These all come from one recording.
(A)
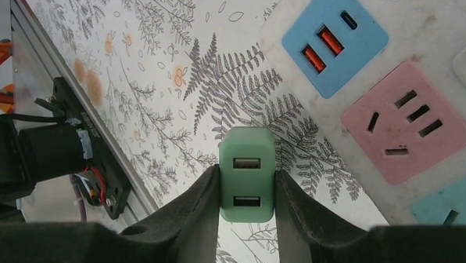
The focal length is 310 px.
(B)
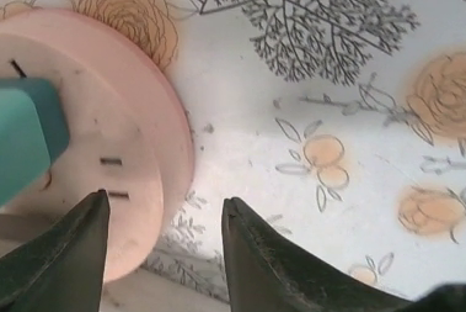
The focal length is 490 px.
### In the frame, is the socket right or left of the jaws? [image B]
left

